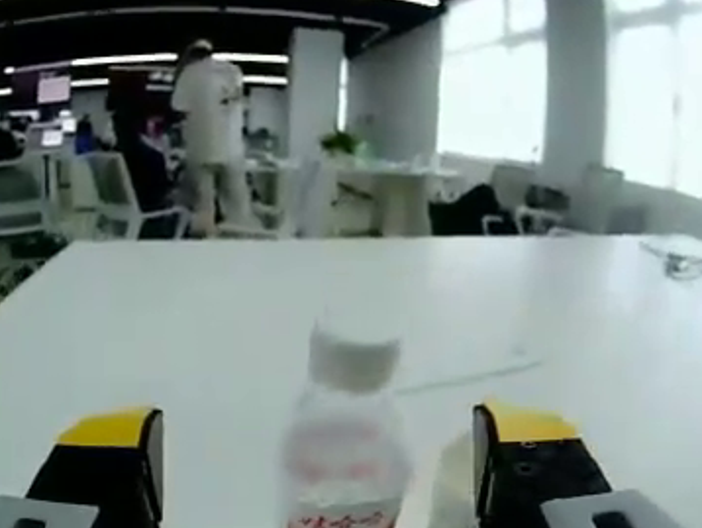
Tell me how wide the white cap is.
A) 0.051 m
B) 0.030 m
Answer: B
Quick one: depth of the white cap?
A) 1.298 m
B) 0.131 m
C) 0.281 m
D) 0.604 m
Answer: B
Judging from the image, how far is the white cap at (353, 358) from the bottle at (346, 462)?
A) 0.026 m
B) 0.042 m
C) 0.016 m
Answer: B
